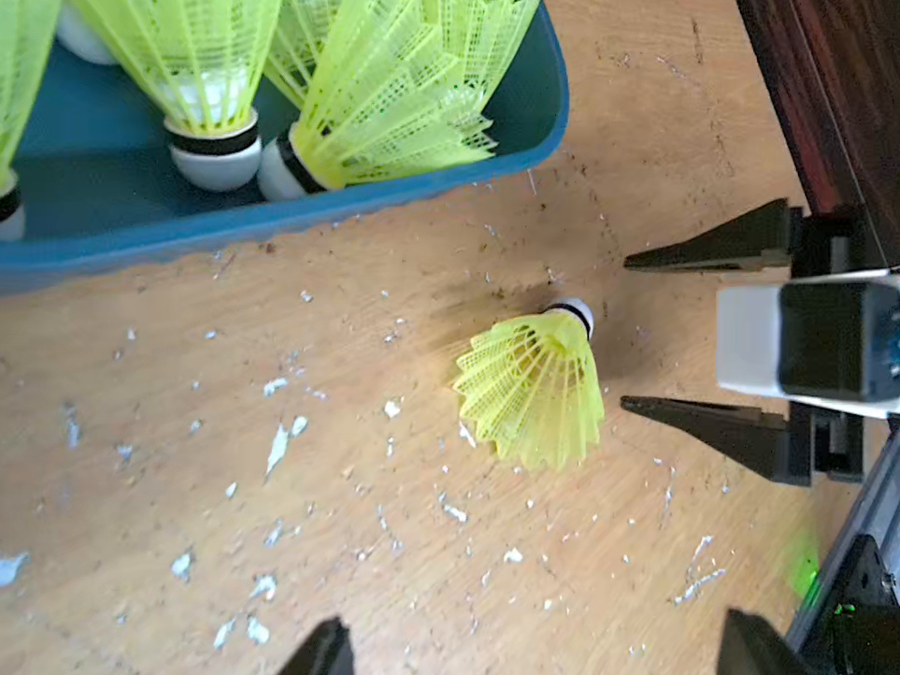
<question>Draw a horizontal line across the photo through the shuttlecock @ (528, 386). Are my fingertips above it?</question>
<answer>No.</answer>
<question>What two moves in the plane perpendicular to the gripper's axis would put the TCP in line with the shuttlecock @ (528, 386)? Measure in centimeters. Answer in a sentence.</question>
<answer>To line the gripper up with the shuttlecock @ (528, 386) in its own frame, it should move 0.4 centimeters right and 8.5 centimeters down.</answer>
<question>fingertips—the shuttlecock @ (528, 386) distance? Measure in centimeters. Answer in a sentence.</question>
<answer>Right now, the shuttlecock @ (528, 386) is 20.1 centimeters from the gripper tips.</answer>
